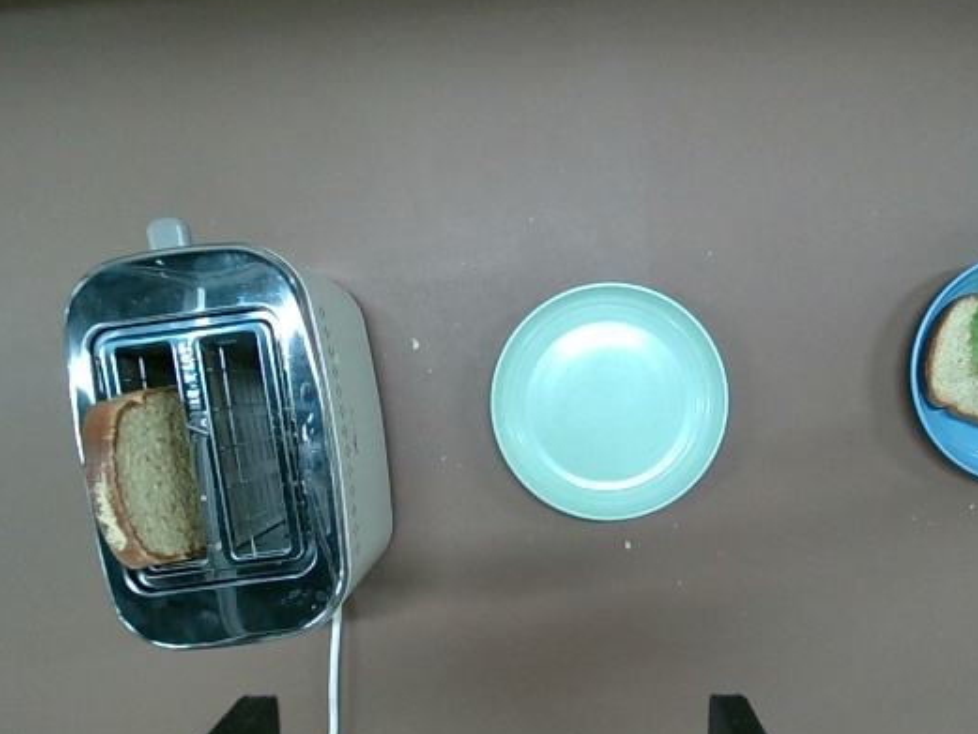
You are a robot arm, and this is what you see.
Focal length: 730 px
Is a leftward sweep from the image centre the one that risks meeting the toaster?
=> yes
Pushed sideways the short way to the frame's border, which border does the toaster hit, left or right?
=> left
